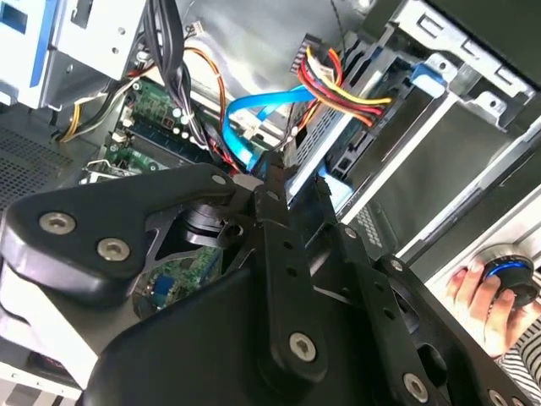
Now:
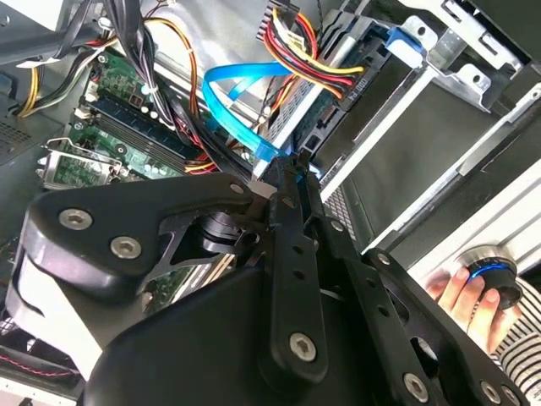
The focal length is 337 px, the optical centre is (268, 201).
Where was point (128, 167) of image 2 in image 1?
hidden
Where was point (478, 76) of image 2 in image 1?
[494, 102]
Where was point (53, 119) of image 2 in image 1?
[90, 142]
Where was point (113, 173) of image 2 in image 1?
hidden
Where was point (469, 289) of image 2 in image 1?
[485, 288]
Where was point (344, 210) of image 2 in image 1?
[368, 218]
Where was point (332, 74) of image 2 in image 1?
[362, 105]
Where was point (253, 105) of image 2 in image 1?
[279, 123]
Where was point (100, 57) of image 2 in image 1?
[134, 84]
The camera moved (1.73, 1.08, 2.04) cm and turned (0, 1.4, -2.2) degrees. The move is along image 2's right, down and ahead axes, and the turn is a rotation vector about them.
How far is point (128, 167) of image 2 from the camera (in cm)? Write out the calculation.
Match in image 1: hidden, so can't triangulate
Depth ~ 34.2 cm
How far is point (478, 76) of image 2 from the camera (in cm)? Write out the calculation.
Match in image 1: (494, 102)
Lens distortion: small
Corrected for the turn = (494, 102) rotated by (0, -1.4, 2.2) degrees = (486, 112)
Shift in y = 112 - 76 = 36 px
Pixels from centre = 112 - 201 = -89 px
Depth = (focal length * move down - pixels from centre * move ahead) / shift = (337 * 1.08 - (-89) * 2.04) / 36 = (363.96 - (-181.56)) / 36 = 545.52 / 36 = 15.2 cm
